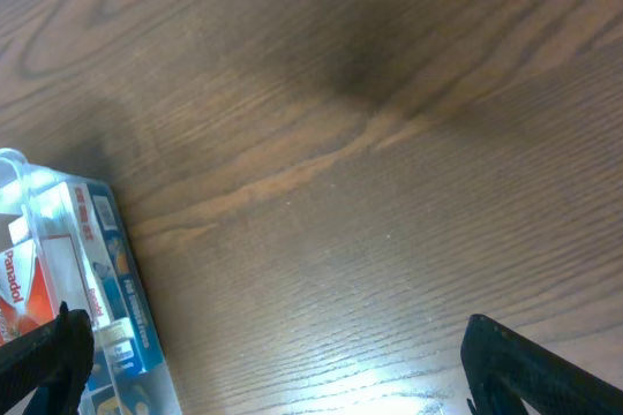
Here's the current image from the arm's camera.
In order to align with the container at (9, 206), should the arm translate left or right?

Left

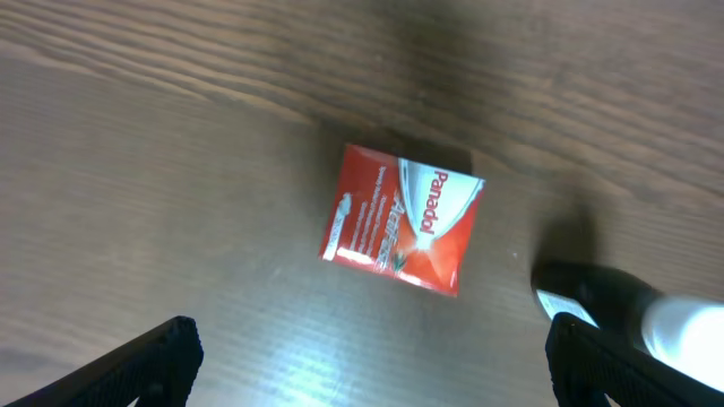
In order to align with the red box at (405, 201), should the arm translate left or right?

Right

